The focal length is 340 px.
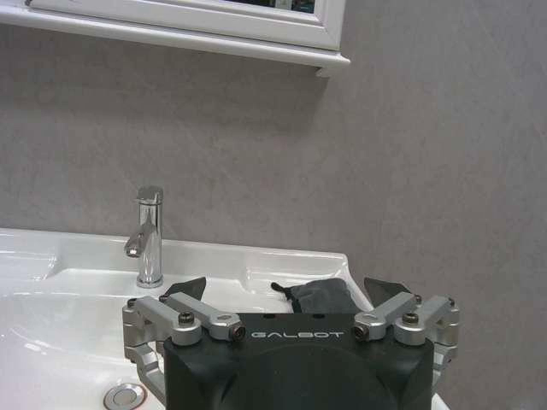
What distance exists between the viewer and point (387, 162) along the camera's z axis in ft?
2.146

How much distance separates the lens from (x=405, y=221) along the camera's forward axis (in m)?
0.684

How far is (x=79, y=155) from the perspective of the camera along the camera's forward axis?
25.37 inches

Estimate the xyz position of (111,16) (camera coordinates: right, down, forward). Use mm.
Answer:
(-224, -271, 470)

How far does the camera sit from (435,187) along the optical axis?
0.669 metres

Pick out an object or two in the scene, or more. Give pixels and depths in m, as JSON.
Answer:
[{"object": "towel", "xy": [320, 295], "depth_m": 0.561}]

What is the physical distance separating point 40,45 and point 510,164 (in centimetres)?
92.1

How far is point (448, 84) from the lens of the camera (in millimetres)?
624

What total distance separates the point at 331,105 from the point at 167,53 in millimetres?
310

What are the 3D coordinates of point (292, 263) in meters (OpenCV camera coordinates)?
(0.046, 0.113, 0.671)

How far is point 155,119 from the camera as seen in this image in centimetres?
63.4

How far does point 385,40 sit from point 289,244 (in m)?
0.424

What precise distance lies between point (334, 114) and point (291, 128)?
0.086 m

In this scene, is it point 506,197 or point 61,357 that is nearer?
point 61,357

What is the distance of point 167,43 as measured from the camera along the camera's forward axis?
1.635 ft

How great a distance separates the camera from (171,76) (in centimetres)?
59.9
